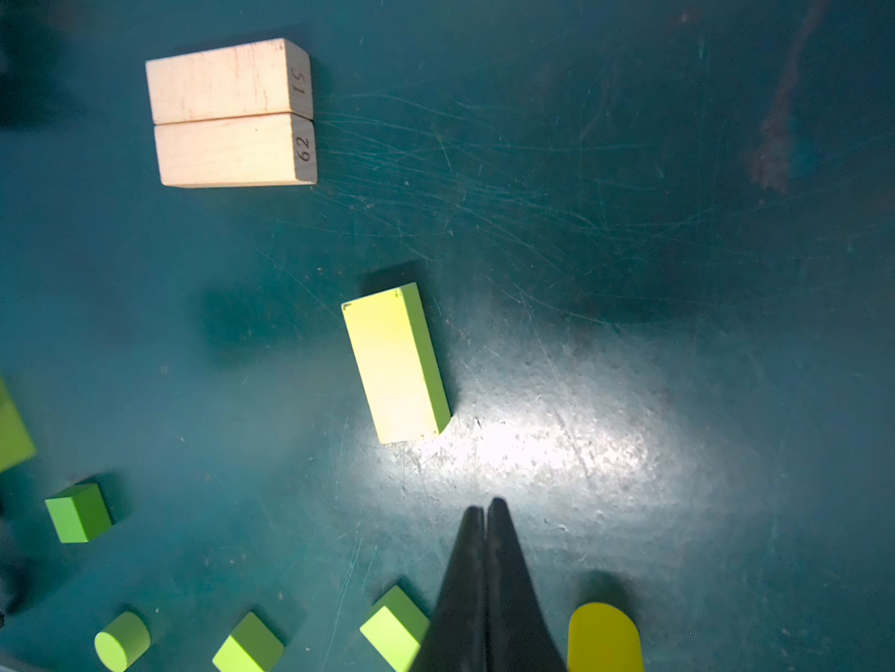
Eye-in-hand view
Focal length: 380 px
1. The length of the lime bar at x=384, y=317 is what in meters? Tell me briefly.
0.059 meters end to end.
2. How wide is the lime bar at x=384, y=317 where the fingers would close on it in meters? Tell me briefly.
Somewhere near 0.033 meters.
